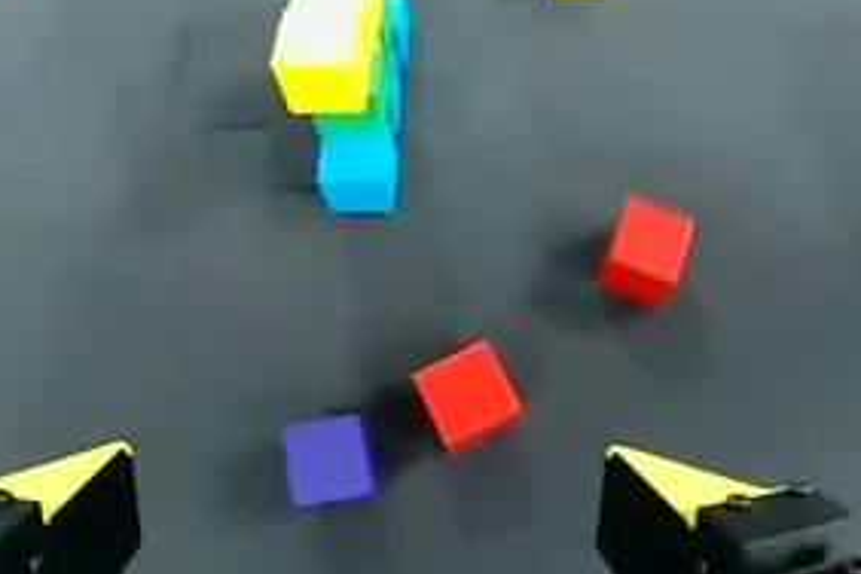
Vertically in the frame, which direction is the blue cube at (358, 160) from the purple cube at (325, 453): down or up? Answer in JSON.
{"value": "up"}

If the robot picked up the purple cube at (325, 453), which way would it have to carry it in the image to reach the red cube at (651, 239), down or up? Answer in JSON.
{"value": "up"}

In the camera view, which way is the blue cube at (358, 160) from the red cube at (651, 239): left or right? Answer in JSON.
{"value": "left"}

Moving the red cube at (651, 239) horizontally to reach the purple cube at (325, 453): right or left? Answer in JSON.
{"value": "left"}

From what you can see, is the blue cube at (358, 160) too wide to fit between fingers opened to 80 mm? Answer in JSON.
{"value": false}

